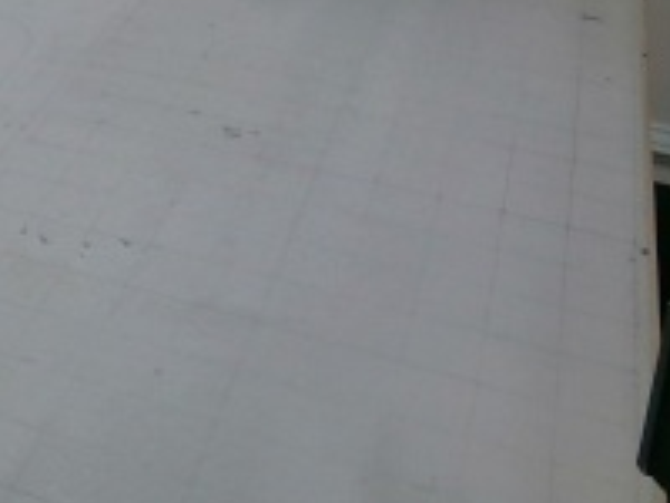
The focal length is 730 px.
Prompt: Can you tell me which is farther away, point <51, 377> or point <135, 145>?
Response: point <135, 145>

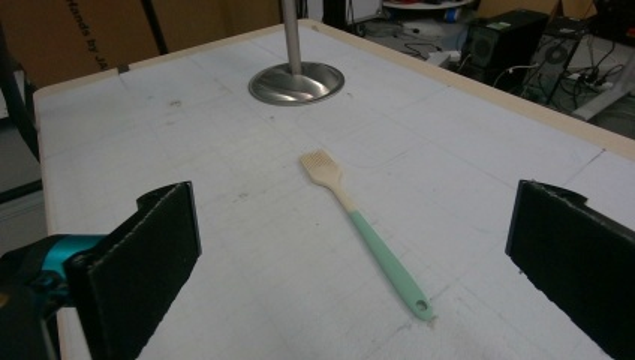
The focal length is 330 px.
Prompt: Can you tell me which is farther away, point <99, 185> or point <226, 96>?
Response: point <226, 96>

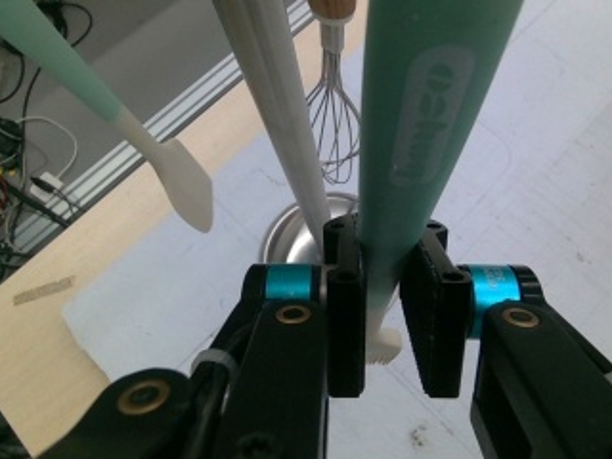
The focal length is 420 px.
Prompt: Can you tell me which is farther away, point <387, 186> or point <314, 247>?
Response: point <314, 247>

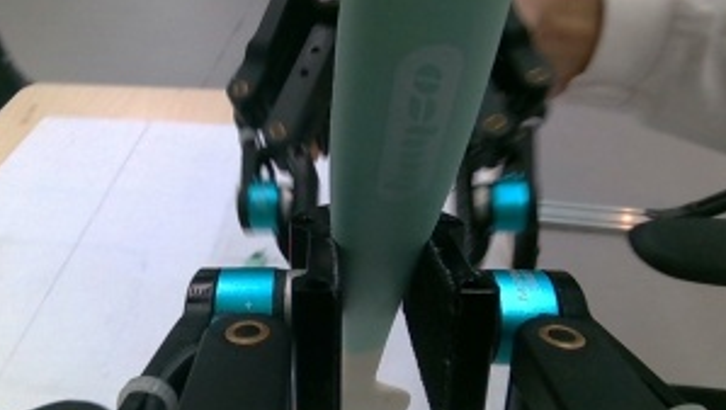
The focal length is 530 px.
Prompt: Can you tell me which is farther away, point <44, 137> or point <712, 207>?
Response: point <712, 207>

